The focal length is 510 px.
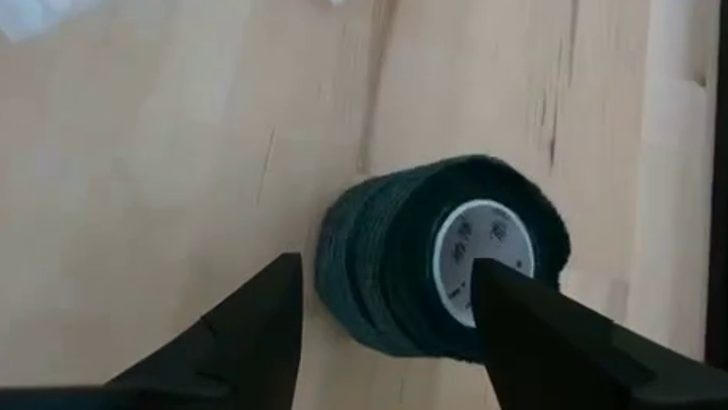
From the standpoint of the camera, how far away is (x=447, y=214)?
0.404 ft

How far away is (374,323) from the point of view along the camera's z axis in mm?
133

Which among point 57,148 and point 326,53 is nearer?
point 57,148

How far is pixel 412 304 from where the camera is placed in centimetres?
12.1

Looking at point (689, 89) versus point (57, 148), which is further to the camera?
point (689, 89)

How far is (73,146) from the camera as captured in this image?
129mm

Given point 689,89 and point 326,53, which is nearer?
point 326,53

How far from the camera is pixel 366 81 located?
0.169 m

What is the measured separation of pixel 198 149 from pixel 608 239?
0.543 feet

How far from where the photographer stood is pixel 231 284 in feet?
0.475

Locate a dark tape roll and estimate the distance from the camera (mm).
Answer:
(431, 261), 120 mm

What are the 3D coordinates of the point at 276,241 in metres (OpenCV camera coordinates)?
(-0.026, 0.011, 0.151)

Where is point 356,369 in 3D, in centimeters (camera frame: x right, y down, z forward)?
(-0.2, 5.1, 16.0)

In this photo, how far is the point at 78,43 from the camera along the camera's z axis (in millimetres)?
131

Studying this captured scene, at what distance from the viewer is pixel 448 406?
0.567 feet

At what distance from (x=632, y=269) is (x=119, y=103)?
204 millimetres

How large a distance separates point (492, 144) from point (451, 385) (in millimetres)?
86

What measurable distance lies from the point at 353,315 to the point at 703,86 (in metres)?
0.219
